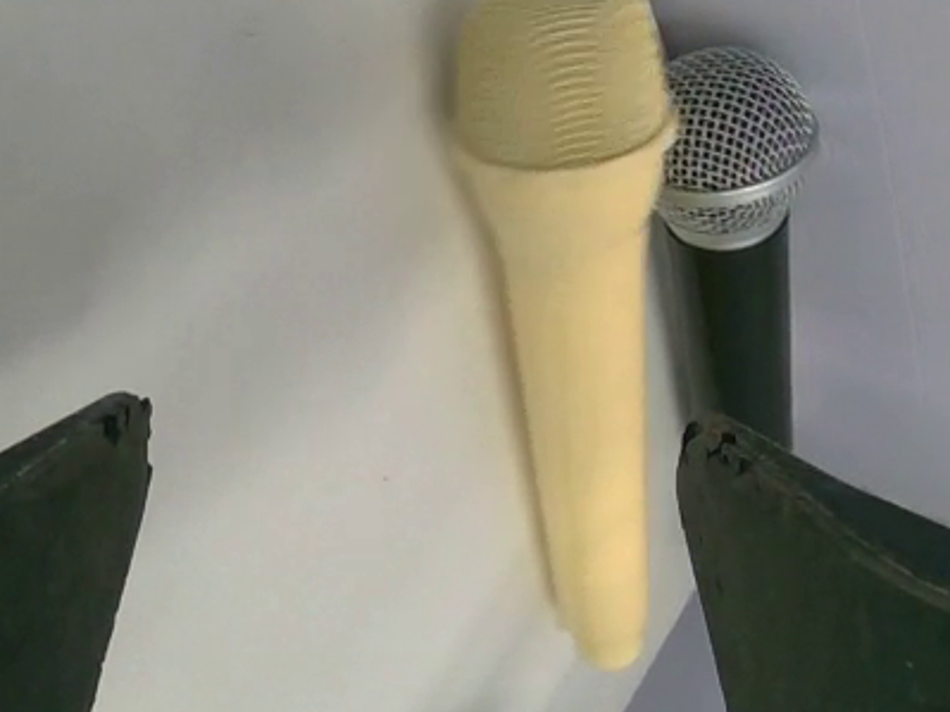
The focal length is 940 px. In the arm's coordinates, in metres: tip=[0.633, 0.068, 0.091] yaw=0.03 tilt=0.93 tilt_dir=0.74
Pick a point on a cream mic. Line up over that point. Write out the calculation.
Cream mic: pixel (577, 382)
Going straight down, the gripper lands at: (204, 332)
Offset right in the image ≈ 0.092 m
Offset up in the image ≈ -0.030 m
Image right, in the arm's axes = (cos(yaw), sin(yaw)) = (cos(0.03), sin(0.03)) = (1.000, 0.030)
Image up, in the arm's axes = (-sin(yaw), cos(yaw)) = (-0.030, 1.000)
Move = offset right × image right + offset up × image up = 0.092 × (1.000, 0.030) + (-0.030) × (-0.030, 1.000) = (0.093, -0.027) m
Goal = tip + move = (0.633, 0.068) + (0.093, -0.027) = (0.726, 0.041) m
Distance to move = √(0.093² + (-0.027)²) = 0.097 m
Lined up to begin with (within 0.02 m)? 0.097 ≥ 0.02, so no
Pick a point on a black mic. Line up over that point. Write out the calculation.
Black mic: pixel (736, 215)
Going straight down, the gripper lands at: (204, 332)
Offset right in the image ≈ 0.143 m
Offset up in the image ≈ 0.009 m
Image right, in the arm's axes = (cos(yaw), sin(yaw)) = (cos(0.03), sin(0.03)) = (1.000, 0.030)
Image up, in the arm's axes = (-sin(yaw), cos(yaw)) = (-0.030, 1.000)
Move = offset right × image right + offset up × image up = 0.143 × (1.000, 0.030) + 0.009 × (-0.030, 1.000) = (0.143, 0.013) m
Goal = tip + move = (0.633, 0.068) + (0.143, 0.013) = (0.776, 0.081) m
Distance to move = √(0.143² + 0.013²) = 0.144 m
Lined up to begin with (within 0.02 m)? 0.144 ≥ 0.02, so no
